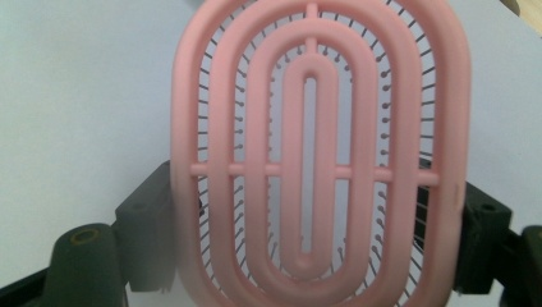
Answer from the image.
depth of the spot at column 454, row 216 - 6.4 centimeters.
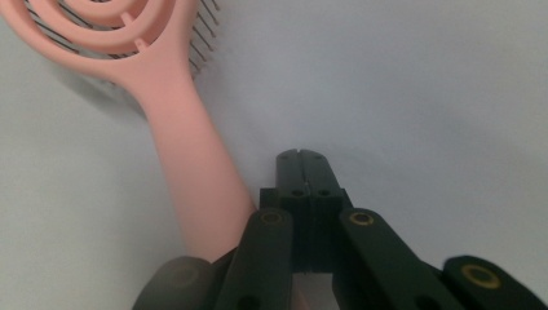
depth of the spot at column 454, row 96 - 11.7 centimeters.
